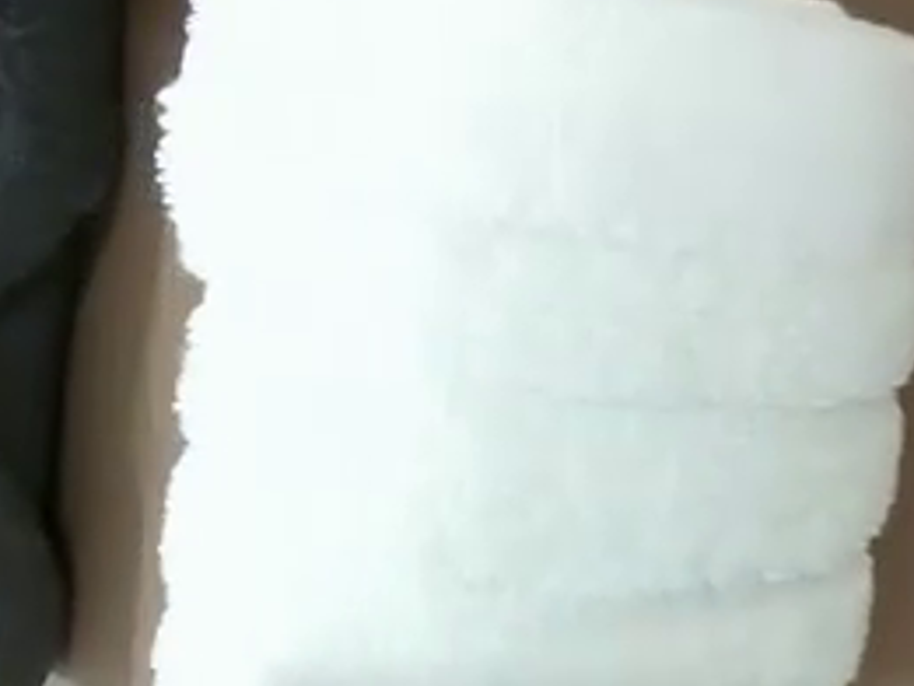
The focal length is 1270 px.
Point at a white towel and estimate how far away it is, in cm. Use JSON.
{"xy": [555, 197], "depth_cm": 10.5}
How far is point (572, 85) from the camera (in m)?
0.10
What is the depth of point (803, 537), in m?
0.12
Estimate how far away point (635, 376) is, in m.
0.11
